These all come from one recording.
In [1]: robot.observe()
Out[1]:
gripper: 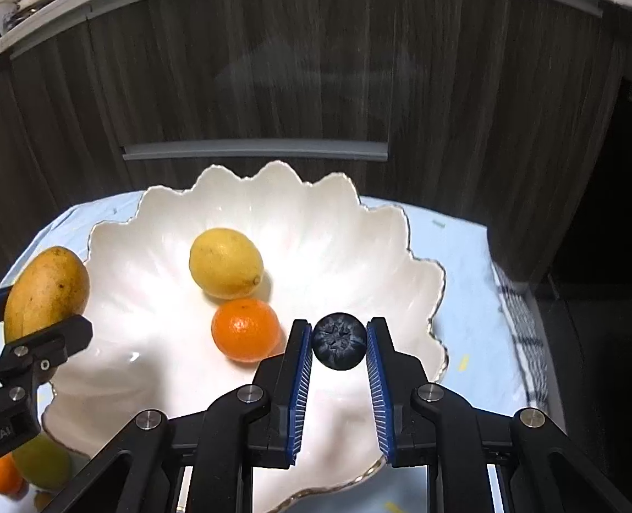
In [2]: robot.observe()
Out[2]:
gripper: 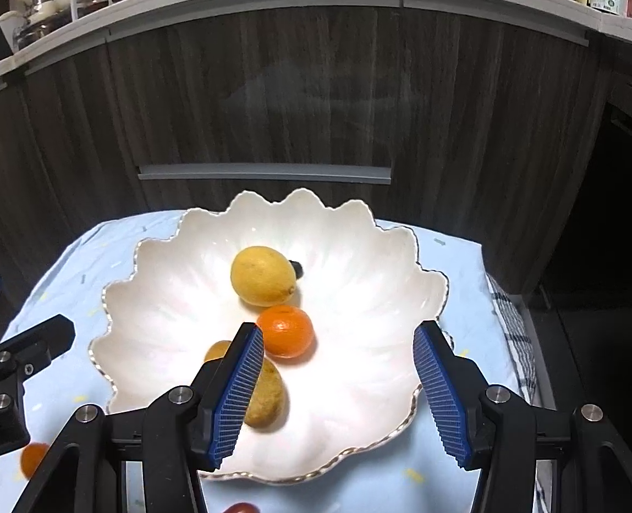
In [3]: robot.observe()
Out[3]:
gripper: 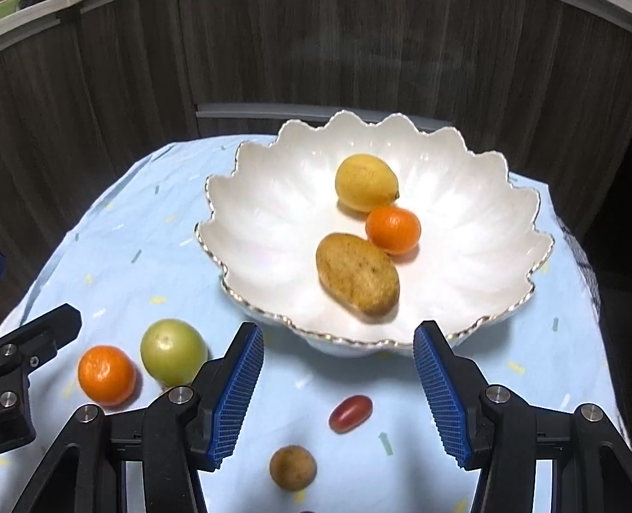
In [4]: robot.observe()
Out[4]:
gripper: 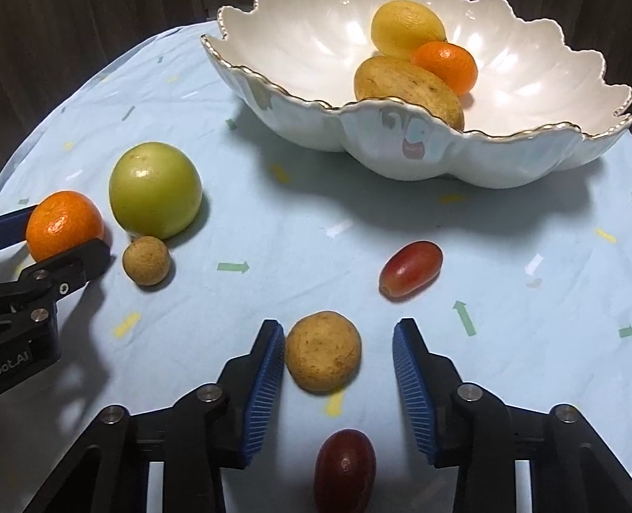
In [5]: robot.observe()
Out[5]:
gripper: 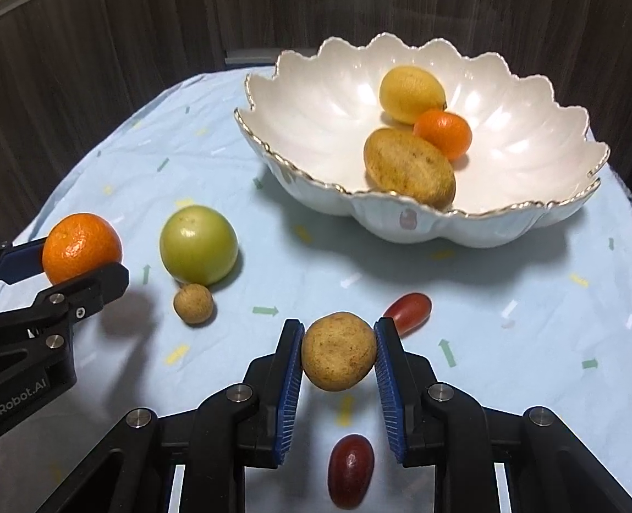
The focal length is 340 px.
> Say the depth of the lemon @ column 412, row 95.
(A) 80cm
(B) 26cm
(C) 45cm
(B) 26cm
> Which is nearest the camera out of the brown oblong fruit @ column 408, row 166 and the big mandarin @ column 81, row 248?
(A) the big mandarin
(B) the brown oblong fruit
(A) the big mandarin
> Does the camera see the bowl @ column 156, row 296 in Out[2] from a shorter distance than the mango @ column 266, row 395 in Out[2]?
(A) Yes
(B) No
(B) No
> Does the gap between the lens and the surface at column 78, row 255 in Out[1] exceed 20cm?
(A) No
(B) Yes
(B) Yes
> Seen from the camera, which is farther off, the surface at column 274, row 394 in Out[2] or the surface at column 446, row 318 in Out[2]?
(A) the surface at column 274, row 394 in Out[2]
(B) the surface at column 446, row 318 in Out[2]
(B) the surface at column 446, row 318 in Out[2]
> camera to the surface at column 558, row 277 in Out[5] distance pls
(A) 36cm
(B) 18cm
(B) 18cm
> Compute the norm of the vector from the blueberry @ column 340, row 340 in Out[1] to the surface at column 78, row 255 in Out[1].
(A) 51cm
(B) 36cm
(B) 36cm
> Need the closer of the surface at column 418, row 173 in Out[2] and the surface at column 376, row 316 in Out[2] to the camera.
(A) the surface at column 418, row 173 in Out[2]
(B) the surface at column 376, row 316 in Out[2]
(B) the surface at column 376, row 316 in Out[2]
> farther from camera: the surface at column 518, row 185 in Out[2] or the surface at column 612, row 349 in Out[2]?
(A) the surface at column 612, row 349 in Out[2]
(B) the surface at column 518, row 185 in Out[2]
(B) the surface at column 518, row 185 in Out[2]
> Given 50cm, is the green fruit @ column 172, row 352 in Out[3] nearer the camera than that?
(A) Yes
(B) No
(A) Yes
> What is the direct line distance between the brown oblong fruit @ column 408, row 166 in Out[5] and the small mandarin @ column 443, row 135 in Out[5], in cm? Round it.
5cm.
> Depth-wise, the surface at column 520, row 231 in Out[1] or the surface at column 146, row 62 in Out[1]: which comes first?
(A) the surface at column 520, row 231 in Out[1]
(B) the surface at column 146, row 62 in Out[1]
(B) the surface at column 146, row 62 in Out[1]
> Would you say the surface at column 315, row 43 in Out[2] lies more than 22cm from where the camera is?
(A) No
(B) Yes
(B) Yes
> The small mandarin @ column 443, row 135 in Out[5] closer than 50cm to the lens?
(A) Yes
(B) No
(A) Yes
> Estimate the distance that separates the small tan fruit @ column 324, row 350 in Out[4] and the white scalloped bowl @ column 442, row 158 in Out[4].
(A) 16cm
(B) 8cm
(B) 8cm
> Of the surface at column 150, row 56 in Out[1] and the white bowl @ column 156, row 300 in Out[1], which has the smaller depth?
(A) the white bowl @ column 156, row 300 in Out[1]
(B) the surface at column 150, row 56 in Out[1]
(A) the white bowl @ column 156, row 300 in Out[1]
